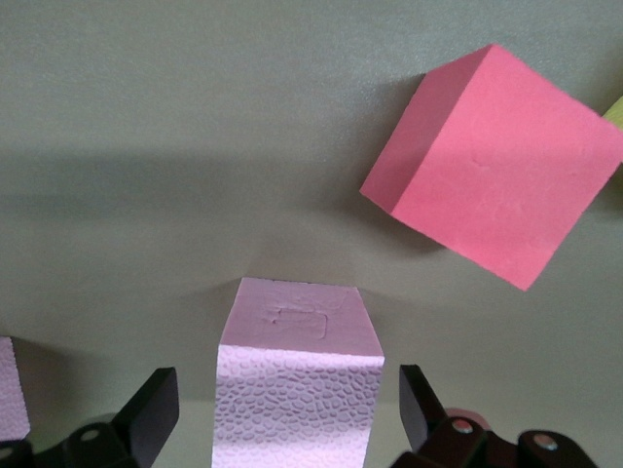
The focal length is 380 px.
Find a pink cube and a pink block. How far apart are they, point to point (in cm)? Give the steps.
Pink cube: pixel (20, 428), depth ≈ 20.2 cm
Pink block: pixel (494, 161), depth ≈ 12.3 cm
Difference in the image plane ≈ 25.2 cm
Depth difference = 20.2 − 12.3 = 7.9 cm
Total distance = √(difference in the image plane² + depth difference²) = √(25.2² + 7.9²) = 26.4 cm
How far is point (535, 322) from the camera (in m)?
0.207
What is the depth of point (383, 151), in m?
0.174
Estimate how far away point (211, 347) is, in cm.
19.9
